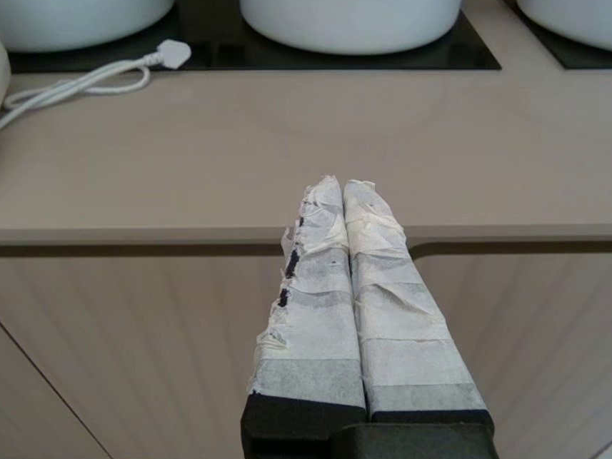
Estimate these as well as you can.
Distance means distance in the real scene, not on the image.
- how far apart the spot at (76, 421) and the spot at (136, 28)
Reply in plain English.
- That's roughly 0.562 m.
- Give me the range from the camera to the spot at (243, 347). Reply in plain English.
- It's about 0.519 m away.
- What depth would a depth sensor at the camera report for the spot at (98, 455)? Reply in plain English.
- 0.753 m or so.
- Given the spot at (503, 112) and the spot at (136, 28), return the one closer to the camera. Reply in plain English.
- The nearer one is the spot at (503, 112).
